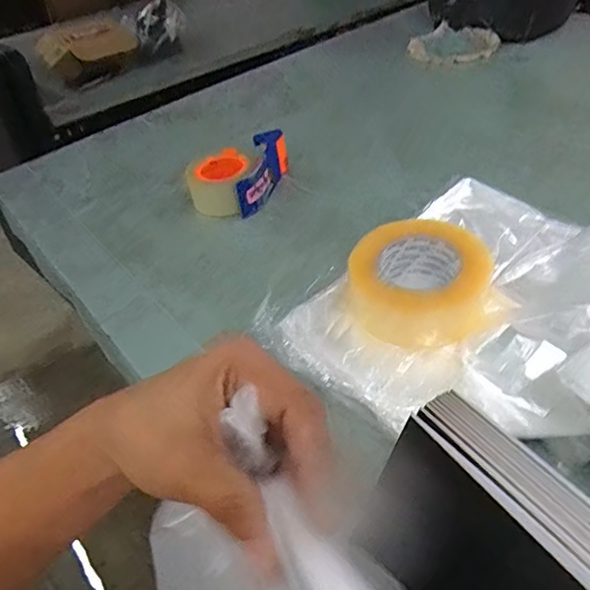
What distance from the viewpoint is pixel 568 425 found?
0.397 metres

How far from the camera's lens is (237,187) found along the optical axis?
0.680m

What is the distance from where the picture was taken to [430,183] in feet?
2.380

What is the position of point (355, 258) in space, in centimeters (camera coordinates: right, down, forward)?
(6.1, -3.7, 50.3)

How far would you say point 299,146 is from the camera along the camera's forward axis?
86.4 cm

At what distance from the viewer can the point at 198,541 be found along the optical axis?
0.763 feet

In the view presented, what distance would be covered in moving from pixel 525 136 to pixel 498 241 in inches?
13.01

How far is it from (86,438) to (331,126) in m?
0.801

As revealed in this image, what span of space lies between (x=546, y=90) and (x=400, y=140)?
1.014 feet

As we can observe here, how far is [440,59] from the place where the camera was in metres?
1.070

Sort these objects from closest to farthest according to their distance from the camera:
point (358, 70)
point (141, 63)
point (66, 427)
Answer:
1. point (66, 427)
2. point (358, 70)
3. point (141, 63)

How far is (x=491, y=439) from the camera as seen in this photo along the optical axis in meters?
0.225

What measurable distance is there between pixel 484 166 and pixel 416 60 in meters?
0.447

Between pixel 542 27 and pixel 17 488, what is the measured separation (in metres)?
1.322

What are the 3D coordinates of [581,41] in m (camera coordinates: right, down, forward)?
(0.623, -0.551, 1.094)

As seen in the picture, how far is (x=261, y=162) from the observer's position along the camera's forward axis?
70.2cm

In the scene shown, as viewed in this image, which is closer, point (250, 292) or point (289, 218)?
point (250, 292)

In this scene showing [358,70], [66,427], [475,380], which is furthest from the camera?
[358,70]

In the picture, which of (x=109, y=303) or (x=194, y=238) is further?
(x=194, y=238)

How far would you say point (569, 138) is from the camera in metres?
0.786

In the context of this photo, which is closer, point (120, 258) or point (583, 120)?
point (120, 258)

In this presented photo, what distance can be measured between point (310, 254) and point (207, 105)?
20.91 inches

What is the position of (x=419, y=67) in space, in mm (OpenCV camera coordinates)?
(260, -475, 1047)
